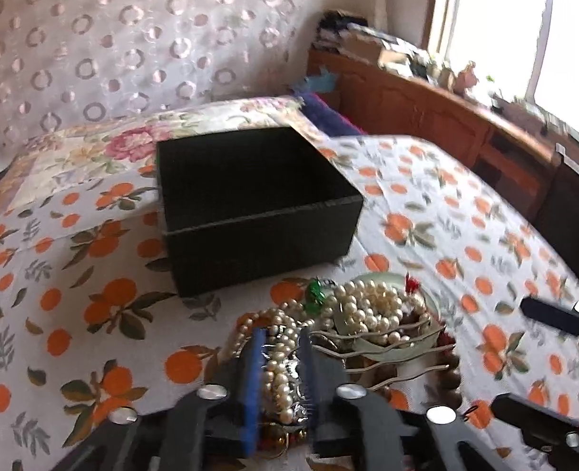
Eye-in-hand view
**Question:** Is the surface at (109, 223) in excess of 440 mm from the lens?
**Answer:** no

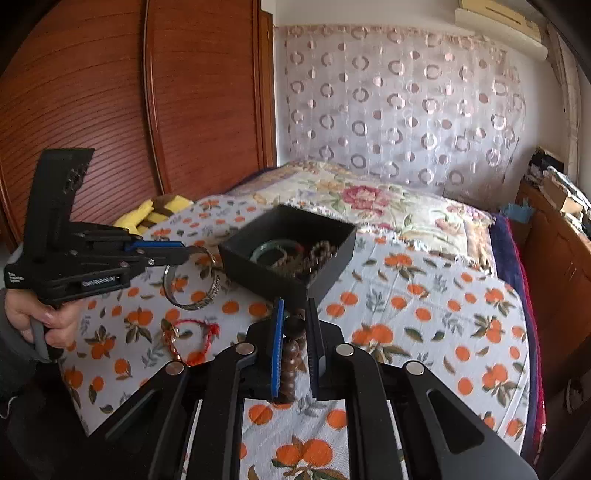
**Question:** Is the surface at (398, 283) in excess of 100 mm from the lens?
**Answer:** yes

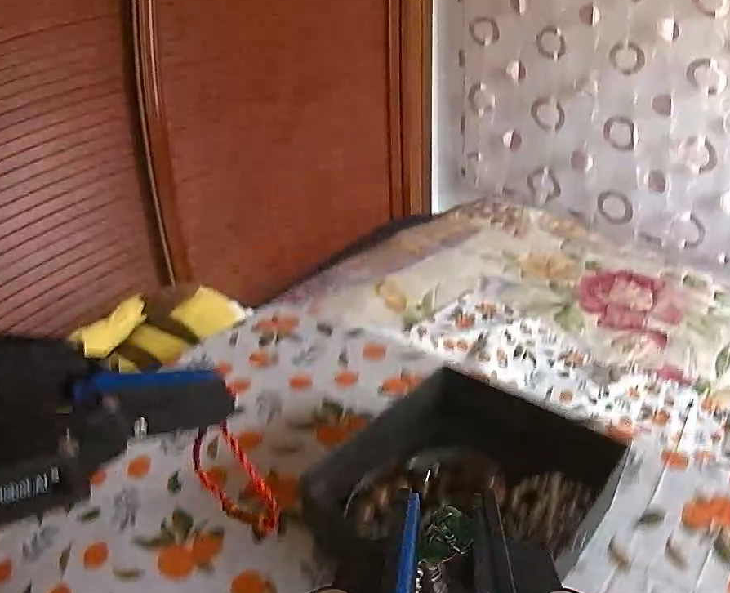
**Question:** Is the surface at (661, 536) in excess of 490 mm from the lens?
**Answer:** no

